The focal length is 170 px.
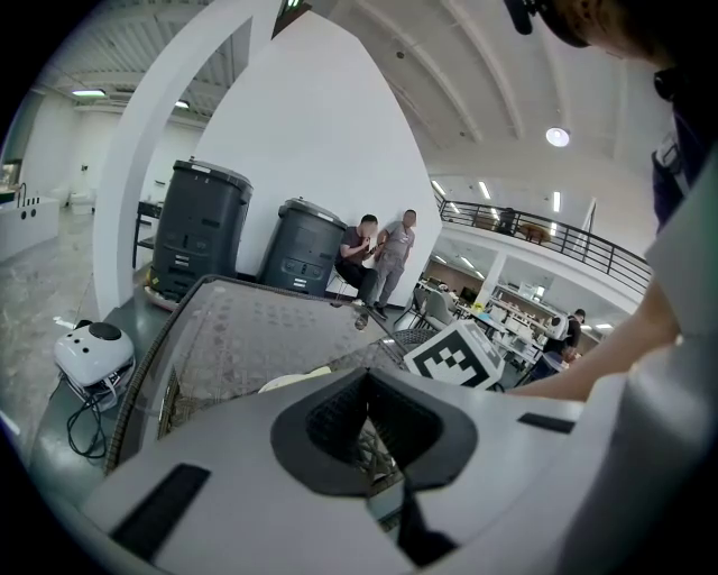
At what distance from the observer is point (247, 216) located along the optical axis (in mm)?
1592

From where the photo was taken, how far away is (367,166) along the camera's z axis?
6.612 feet

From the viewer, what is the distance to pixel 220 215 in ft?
2.821

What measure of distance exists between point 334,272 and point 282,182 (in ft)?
4.132

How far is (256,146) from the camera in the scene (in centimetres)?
131.7

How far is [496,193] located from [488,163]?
1.528 m

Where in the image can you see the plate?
(287, 380)

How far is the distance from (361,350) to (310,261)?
3.501 feet

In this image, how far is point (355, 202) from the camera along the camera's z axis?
2.156 m

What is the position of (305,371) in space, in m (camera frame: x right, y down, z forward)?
(-0.109, 0.168, 0.306)

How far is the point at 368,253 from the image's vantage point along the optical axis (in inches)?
89.36

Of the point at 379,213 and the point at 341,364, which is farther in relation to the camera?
the point at 379,213

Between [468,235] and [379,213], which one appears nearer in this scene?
[379,213]

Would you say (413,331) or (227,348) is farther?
(413,331)

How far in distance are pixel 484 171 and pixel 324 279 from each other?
271.33 inches

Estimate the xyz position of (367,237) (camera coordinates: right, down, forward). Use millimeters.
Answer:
(83, -613, 2072)

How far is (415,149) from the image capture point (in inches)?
88.76

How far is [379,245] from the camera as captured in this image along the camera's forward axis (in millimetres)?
2557
